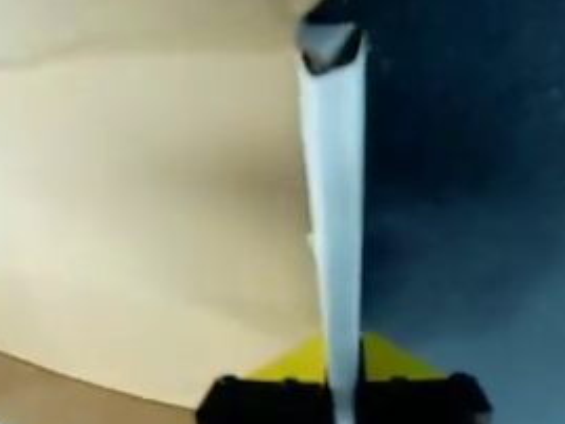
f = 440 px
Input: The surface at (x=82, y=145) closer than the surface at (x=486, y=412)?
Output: no
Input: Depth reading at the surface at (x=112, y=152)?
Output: 10.8 cm.
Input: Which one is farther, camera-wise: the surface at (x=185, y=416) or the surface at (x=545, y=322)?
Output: The surface at (x=185, y=416) lies farther out.
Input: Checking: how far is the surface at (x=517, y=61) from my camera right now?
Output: It's roughly 7.1 cm from the lens.
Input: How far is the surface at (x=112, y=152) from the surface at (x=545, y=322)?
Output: I get 12.4 cm.
